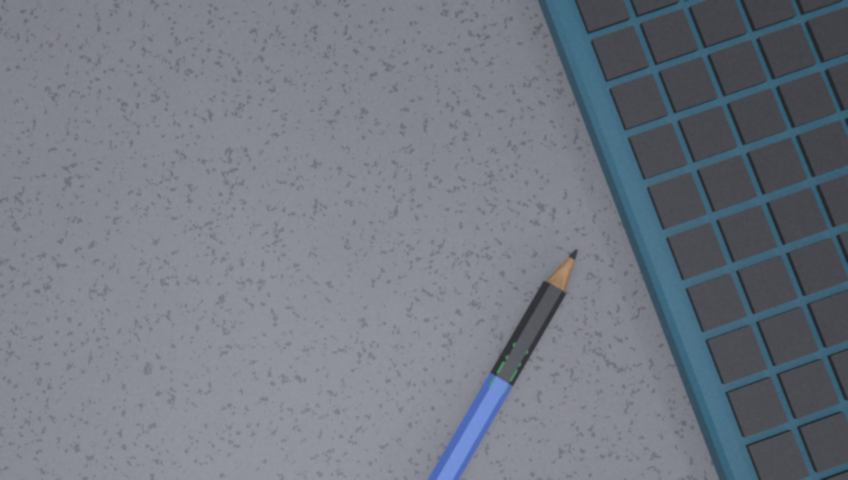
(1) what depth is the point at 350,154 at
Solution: 31.9 cm.
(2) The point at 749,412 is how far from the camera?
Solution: 29.0 cm.
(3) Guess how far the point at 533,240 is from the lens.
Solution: 31.5 cm.
